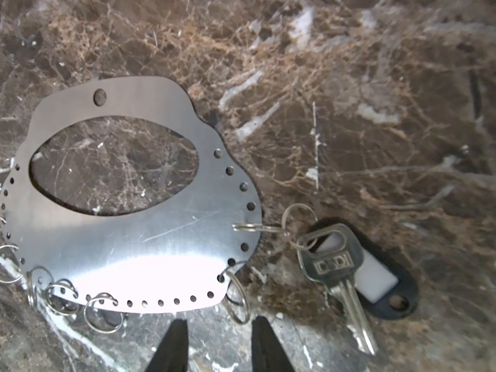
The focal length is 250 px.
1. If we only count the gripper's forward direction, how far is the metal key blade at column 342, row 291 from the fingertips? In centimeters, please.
1.4 cm.
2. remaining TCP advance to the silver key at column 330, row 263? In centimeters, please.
I'd say 2.0 cm.
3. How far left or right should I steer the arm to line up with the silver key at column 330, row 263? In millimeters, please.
From here, 46 mm right.
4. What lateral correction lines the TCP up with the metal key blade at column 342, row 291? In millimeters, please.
51 mm right, more or less.
